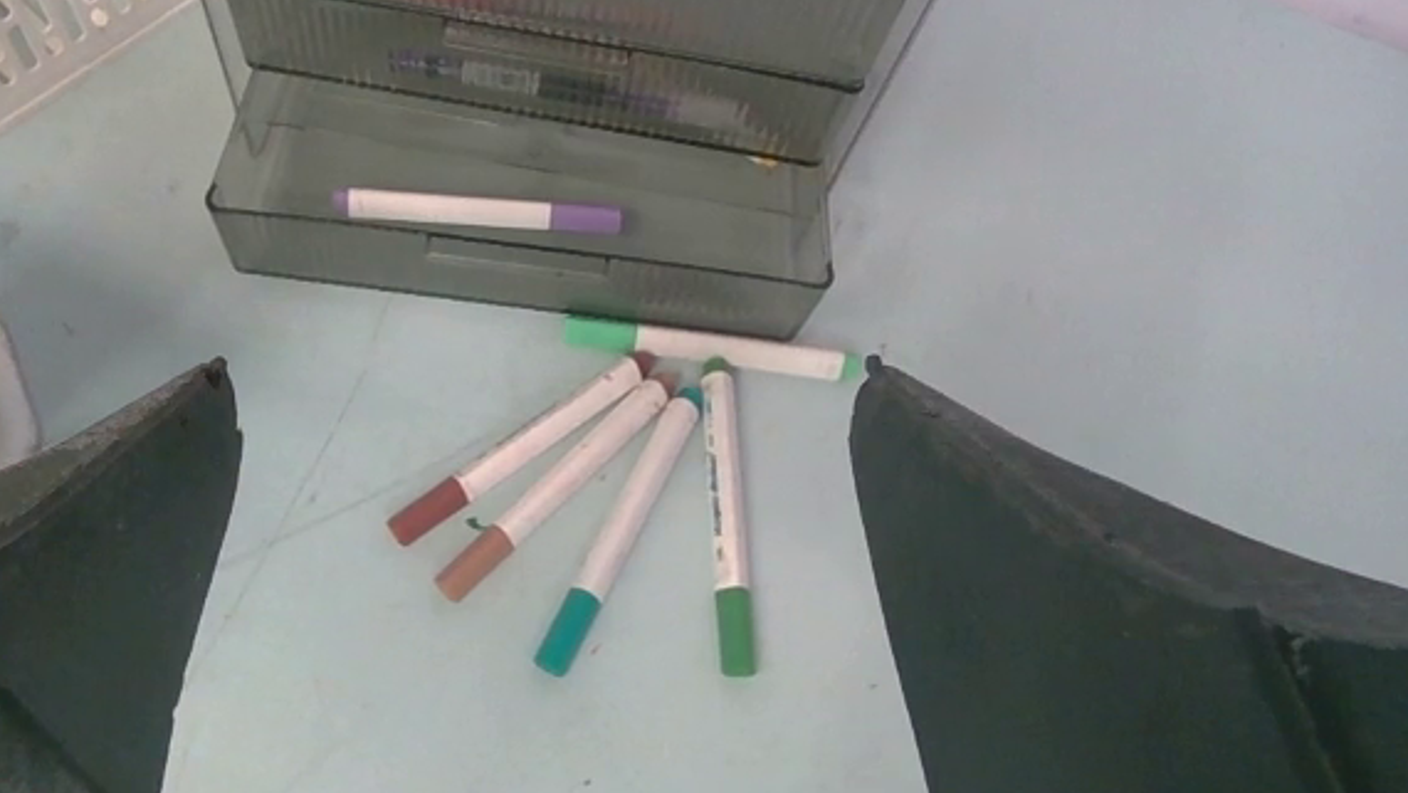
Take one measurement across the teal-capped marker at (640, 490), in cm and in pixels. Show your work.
Real span ≈ 12.1 cm
Opposite edges: (548, 669), (693, 388)
Span in pixels = √((693 - 548)² + (669 - 388)²) = 316 px
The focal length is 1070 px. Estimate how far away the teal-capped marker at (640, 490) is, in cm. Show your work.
Depth = focal length × real span / span in pixels = 1070 × 12.1 / 316 = 41.0 cm
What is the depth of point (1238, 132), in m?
0.523
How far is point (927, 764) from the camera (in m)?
0.121
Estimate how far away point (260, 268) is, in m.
0.440
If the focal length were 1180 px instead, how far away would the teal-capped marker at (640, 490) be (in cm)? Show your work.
Depth = focal length × real span / span in pixels = 1180 × 12.1 / 316 = 45.2 cm
